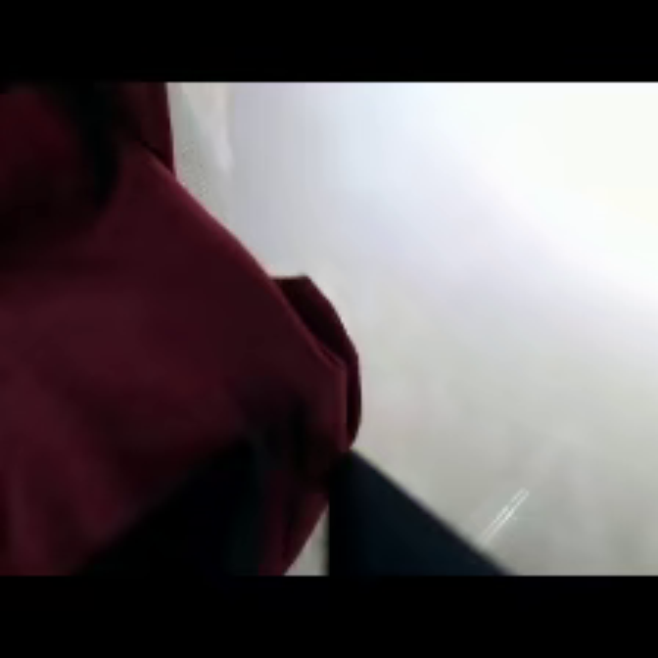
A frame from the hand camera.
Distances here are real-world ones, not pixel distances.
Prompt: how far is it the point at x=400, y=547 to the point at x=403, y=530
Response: roughly 0.3 inches

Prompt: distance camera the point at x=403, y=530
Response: roughly 5.4 inches

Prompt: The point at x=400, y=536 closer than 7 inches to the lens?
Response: yes

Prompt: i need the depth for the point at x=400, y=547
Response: roughly 5.1 inches

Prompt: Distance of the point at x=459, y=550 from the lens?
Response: roughly 5.1 inches

